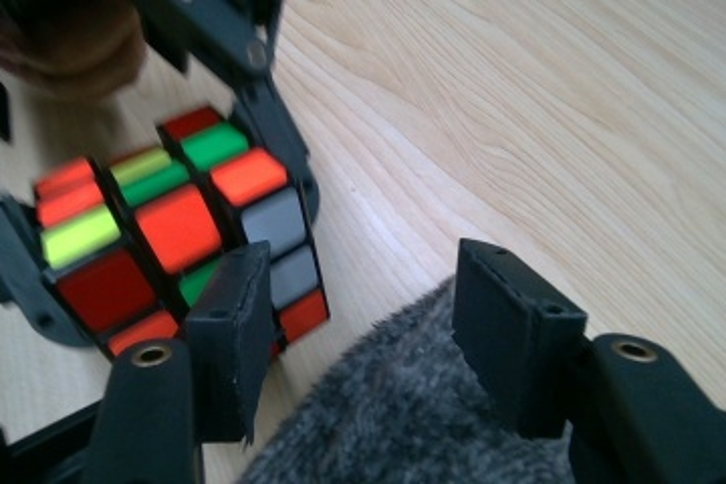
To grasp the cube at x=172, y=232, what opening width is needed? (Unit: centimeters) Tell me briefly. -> About 1.5 centimeters, judging by the image.
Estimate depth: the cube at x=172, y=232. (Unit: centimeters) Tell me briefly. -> Looks like 10.0 centimeters.
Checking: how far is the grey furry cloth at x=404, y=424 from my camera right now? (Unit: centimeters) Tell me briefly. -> Somewhere near 12.2 centimeters.
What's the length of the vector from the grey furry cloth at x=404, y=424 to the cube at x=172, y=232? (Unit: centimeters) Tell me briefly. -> I'd say 8.1 centimeters.
